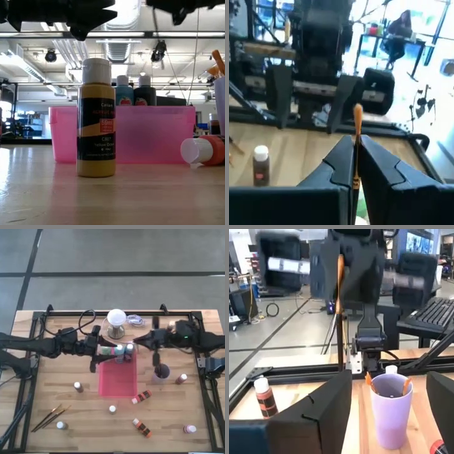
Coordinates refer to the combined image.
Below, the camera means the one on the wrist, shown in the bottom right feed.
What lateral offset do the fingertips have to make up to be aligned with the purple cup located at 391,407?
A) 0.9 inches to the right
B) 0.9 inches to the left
A
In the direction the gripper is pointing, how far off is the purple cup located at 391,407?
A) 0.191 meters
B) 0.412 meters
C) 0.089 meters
A
